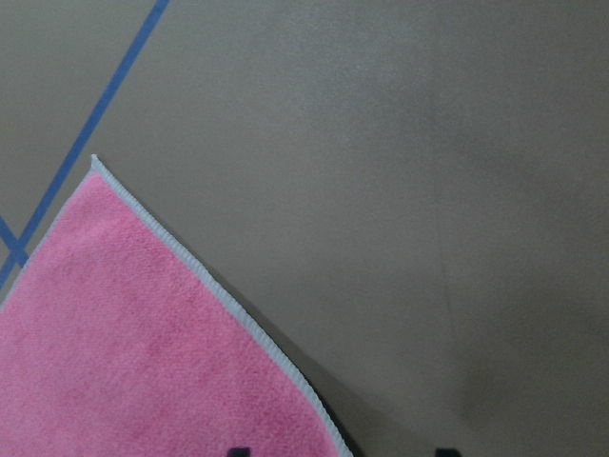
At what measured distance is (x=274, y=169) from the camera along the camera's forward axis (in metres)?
0.217

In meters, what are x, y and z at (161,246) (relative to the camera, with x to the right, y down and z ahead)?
(-0.078, 0.010, 0.238)

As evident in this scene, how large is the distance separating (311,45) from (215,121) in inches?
2.53

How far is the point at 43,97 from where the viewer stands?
30.9cm

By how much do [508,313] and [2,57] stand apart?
0.393 m

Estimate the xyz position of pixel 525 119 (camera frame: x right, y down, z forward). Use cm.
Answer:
(8.5, -4.2, 16.9)

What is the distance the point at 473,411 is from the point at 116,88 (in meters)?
0.264

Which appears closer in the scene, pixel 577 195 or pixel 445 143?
pixel 577 195

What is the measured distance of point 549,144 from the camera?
16.5cm

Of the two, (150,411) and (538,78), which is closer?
(538,78)

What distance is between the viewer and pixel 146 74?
0.871 feet

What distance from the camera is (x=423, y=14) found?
0.634 ft

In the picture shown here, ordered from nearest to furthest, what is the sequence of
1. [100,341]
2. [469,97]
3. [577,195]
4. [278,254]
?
[577,195]
[469,97]
[278,254]
[100,341]

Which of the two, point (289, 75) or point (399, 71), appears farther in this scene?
point (289, 75)

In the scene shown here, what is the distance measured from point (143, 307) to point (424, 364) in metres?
0.149

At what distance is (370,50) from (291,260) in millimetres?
104

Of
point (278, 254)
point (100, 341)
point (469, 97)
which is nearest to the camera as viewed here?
point (469, 97)

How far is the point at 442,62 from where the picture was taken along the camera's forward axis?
187mm

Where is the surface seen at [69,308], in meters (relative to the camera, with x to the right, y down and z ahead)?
(-0.140, 0.049, 0.262)

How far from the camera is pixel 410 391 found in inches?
6.90

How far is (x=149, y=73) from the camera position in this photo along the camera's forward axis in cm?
26.4

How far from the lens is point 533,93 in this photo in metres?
0.169

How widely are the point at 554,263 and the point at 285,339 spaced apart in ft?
0.376
